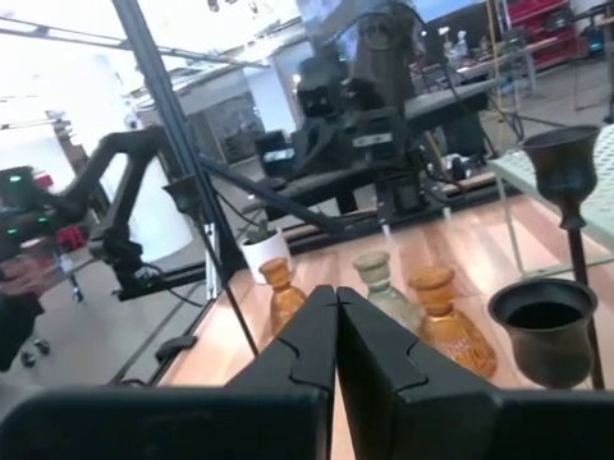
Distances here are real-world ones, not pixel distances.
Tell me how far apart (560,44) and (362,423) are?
231.29 inches

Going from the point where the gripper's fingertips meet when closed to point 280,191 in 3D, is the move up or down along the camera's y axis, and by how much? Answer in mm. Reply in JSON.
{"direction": "up", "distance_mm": 118}

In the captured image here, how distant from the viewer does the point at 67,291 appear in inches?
152.64

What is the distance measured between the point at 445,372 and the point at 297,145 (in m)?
0.453

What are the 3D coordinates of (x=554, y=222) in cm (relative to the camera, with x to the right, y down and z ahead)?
(32.6, -0.9, 55.7)

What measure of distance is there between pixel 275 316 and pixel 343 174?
62.6 centimetres

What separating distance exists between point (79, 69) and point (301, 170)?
12.911 ft

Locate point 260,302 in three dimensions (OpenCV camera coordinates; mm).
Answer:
(-72, 110, 634)

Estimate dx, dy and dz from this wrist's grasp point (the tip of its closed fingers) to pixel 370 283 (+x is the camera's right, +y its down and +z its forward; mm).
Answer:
(55, 34, 308)

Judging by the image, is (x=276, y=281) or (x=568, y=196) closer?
(x=568, y=196)

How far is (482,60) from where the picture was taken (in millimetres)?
4836

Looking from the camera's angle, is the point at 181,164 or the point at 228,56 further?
the point at 228,56

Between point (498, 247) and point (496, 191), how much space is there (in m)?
0.185

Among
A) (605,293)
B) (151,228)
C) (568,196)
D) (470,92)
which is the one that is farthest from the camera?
(151,228)

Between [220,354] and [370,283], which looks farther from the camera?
[220,354]

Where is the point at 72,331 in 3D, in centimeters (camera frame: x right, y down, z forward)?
(-183.5, 79.4, 319.0)

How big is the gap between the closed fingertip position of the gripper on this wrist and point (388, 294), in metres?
0.325

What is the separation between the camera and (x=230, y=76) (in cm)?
392.1

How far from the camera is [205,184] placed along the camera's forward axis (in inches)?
30.13

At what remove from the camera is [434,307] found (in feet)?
1.129

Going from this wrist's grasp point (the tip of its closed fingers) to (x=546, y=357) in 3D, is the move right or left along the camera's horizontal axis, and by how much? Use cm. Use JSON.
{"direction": "right", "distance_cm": 6.5}

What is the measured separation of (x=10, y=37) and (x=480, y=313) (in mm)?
4459

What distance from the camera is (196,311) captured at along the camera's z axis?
684mm

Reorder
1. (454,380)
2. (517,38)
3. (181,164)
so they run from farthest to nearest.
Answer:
(517,38) → (181,164) → (454,380)

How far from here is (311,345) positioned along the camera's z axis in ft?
0.235

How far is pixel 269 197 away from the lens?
2.494ft

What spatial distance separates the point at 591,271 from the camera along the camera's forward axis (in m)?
0.430
